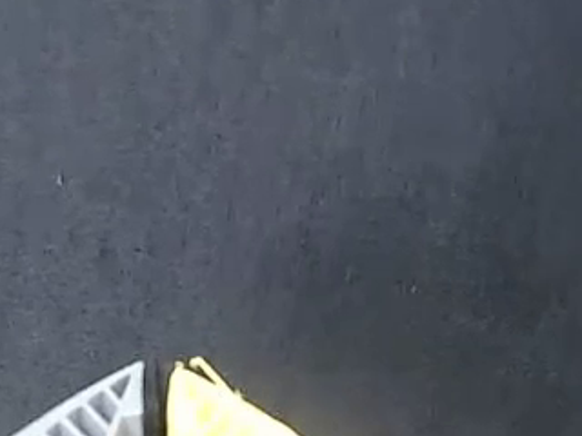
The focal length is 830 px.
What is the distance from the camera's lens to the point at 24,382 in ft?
0.512

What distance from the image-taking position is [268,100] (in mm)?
165

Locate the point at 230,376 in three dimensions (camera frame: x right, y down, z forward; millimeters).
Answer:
(-12, 32, 163)

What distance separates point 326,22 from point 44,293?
0.077 metres

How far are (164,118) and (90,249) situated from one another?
0.030 m

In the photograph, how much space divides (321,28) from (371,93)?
1.6 centimetres

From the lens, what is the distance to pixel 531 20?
17.4 cm

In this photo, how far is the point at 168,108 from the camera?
162mm

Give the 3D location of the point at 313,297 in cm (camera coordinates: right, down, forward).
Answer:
(0.5, 1.6, 16.6)

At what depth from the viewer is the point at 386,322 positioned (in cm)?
16.8

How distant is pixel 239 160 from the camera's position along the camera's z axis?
0.538 feet

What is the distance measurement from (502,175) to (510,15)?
32 mm

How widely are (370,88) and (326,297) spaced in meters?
0.042

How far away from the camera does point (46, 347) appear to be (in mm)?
157

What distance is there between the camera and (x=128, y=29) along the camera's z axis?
0.161 m

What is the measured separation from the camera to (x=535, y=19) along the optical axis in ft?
0.572

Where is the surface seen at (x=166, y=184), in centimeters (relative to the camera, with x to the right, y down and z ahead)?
(-2.4, -0.7, 16.1)

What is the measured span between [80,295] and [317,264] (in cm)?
4.7
